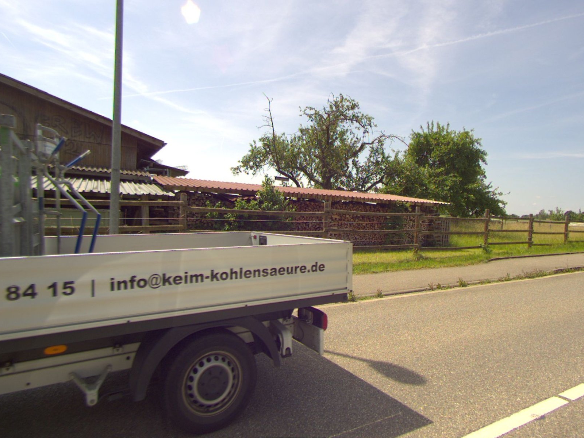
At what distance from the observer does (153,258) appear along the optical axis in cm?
223

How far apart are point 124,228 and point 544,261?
44.7 feet

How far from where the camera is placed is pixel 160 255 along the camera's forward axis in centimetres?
253

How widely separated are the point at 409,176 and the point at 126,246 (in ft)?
68.6

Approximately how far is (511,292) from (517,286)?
71cm

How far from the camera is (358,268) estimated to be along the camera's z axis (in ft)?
10.1

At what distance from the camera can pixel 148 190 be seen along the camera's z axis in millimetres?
2701

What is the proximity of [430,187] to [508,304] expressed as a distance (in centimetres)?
1897

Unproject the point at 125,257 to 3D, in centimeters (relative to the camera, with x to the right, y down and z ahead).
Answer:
(-100, 22, 215)

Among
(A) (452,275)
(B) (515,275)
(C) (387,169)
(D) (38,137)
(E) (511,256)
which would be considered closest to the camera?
(D) (38,137)

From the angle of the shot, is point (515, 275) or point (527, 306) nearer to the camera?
point (527, 306)

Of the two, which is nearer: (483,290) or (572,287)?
(483,290)

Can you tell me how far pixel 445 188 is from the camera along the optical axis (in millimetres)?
25002

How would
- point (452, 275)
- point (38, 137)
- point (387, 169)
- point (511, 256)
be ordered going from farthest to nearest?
point (387, 169) > point (511, 256) > point (452, 275) > point (38, 137)

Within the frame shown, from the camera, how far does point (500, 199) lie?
1060 inches

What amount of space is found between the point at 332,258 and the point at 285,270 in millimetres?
450

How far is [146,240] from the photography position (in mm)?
2495

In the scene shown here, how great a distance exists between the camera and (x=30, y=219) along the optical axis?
2239mm

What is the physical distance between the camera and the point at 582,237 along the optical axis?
1945 cm

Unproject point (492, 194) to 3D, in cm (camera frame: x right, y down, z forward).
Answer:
(1410, -167, 2535)

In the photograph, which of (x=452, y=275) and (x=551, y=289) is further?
(x=452, y=275)

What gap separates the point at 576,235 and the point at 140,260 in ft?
77.3

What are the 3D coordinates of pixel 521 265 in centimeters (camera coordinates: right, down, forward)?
(715, 140, 1120)
